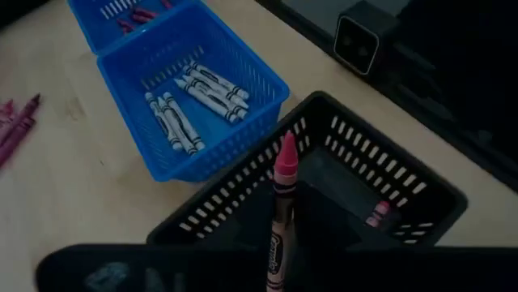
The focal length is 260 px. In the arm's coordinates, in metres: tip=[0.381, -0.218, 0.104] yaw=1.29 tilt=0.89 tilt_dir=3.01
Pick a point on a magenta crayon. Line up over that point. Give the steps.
Magenta crayon: at (282, 202)
Where the gripper would land: (284, 194)
Offset right in the picture ~ -0.001 m
Offset up in the picture ~ -0.005 m
Picture right, in the arm's axes = (cos(yaw), sin(yaw)) = (cos(1.29), sin(1.29)) = (0.277, 0.961)
Picture up, in the arm's axes = (-sin(yaw), cos(yaw)) = (-0.961, 0.277)
Move = offset right * picture right + offset up * picture up = -0.001 * (0.277, 0.961) + (-0.005) * (-0.961, 0.277) = (0.005, -0.002) m
New position = tip + move = (0.381, -0.218) + (0.005, -0.002) = (0.386, -0.220) m
Distance to move = sqrt(0.005**2 + (-0.002)**2) = 0.005 m
Lined up before moving (within 0.02 m)? 0.005 < 0.02, so yes
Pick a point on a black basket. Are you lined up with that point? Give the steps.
Black basket: at (388, 191)
Where the gripper would land: (284, 194)
Offset right in the picture ~ 0.065 m
Offset up in the picture ~ 0.027 m
Picture right, in the arm's axes = (cos(yaw), sin(yaw)) = (cos(1.29), sin(1.29)) = (0.277, 0.961)
Picture up, in the arm's axes = (-sin(yaw), cos(yaw)) = (-0.961, 0.277)
Move = offset right * picture right + offset up * picture up = 0.065 * (0.277, 0.961) + 0.027 * (-0.961, 0.277) = (-0.008, 0.070) m
New position = tip + move = (0.381, -0.218) + (-0.008, 0.070) = (0.373, -0.148) m
Distance to move = sqrt((-0.008)**2 + 0.070**2) = 0.070 m
Lined up (within 0.02 m)? 0.070 >= 0.02, so no
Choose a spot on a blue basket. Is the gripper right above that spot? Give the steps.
Blue basket: at (242, 69)
Where the gripper would land: (284, 194)
Offset right in the picture ~ -0.038 m
Offset up in the picture ~ 0.142 m
Picture right, in the arm's axes = (cos(yaw), sin(yaw)) = (cos(1.29), sin(1.29)) = (0.277, 0.961)
Picture up, in the arm's axes = (-sin(yaw), cos(yaw)) = (-0.961, 0.277)
Move = offset right * picture right + offset up * picture up = -0.038 * (0.277, 0.961) + 0.142 * (-0.961, 0.277) = (-0.147, 0.003) m
New position = tip + move = (0.381, -0.218) + (-0.147, 0.003) = (0.234, -0.215) m
Distance to move = sqrt((-0.147)**2 + 0.003**2) = 0.147 m
Lined up (within 0.02 m)? 0.147 >= 0.02, so no
